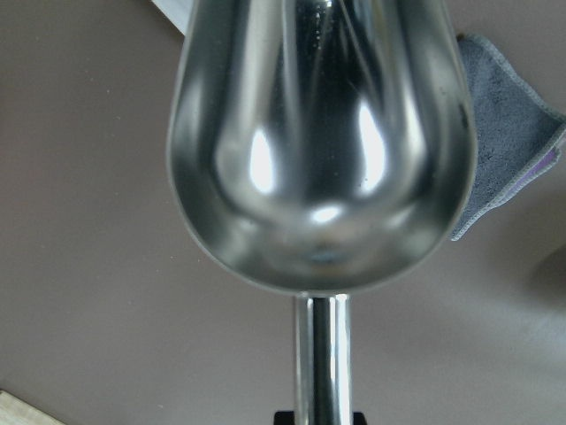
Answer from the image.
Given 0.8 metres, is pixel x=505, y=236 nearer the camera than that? yes
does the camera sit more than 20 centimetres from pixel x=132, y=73 yes
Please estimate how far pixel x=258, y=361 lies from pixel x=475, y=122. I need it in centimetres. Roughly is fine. 29 centimetres
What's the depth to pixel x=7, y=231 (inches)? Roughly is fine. 13 inches
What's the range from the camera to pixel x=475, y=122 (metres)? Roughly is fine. 0.31 metres
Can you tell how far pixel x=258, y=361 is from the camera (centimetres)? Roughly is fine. 41 centimetres
